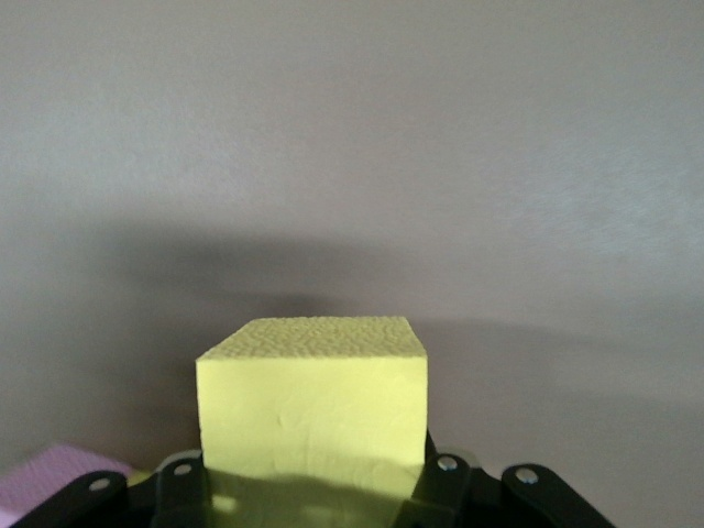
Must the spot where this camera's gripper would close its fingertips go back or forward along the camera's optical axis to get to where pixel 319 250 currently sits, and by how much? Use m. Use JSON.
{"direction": "forward", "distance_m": 0.089}

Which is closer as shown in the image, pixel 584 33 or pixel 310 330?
pixel 310 330

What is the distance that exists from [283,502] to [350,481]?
0.060 ft

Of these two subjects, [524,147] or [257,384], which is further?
[524,147]

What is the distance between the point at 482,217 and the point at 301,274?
0.358 feet

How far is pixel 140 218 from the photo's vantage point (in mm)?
268

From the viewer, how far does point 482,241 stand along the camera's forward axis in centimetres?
23.8

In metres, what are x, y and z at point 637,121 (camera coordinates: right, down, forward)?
(0.148, -0.076, 0.221)

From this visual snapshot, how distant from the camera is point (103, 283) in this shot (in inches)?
10.89

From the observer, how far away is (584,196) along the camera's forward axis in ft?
0.748

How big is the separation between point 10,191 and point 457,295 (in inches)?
11.71

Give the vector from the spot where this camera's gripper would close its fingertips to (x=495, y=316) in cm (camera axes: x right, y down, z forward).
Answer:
(9.0, -3.1, 7.6)

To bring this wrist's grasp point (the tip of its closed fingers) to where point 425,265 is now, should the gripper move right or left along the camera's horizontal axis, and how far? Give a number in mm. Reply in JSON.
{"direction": "right", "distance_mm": 51}

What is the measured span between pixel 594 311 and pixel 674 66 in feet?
0.435

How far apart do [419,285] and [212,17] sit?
19.9 cm

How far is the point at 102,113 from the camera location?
265mm

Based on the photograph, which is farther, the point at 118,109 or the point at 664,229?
the point at 118,109

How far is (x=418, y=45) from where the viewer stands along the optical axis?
234mm

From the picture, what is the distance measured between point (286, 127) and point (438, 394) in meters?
0.180

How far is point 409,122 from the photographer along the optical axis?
0.783 ft

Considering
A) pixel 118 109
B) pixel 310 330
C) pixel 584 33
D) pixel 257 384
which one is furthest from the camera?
pixel 118 109

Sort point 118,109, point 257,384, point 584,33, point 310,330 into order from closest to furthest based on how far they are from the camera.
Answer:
1. point 257,384
2. point 310,330
3. point 584,33
4. point 118,109

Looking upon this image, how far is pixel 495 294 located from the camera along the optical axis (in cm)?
23.9

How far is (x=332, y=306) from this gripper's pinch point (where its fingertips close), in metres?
0.097

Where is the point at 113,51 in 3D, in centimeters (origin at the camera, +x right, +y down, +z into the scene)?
(-14.9, -13.3, 26.1)

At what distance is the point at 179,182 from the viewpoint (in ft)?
0.860

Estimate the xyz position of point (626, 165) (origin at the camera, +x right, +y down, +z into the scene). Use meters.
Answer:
(0.144, -0.053, 0.224)
